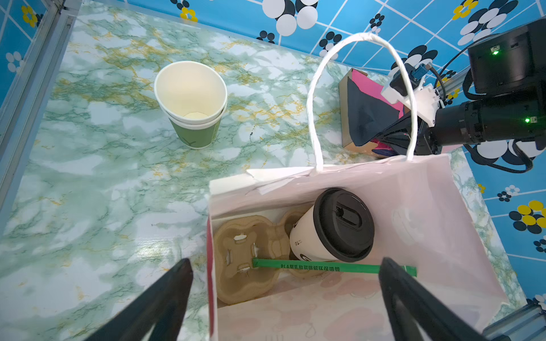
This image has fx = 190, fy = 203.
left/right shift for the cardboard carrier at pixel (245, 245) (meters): 0.061 left
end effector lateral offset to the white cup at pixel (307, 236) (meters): 0.035 right
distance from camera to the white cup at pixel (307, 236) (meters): 0.260
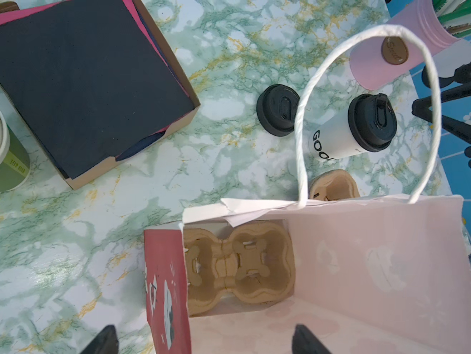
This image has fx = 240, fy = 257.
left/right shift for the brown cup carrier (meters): 0.059 right
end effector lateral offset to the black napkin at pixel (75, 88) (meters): 0.160 left
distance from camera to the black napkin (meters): 0.308
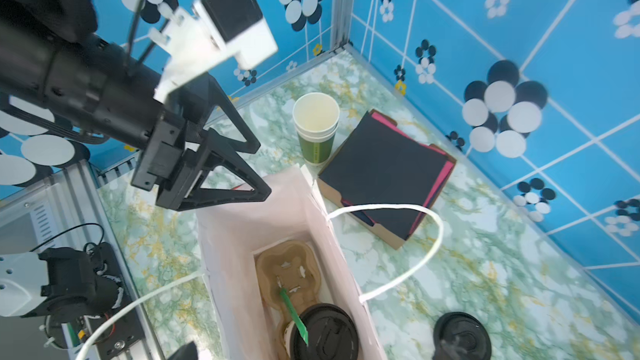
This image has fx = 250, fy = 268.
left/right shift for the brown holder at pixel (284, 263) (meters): 0.046 left
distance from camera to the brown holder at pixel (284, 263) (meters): 0.472
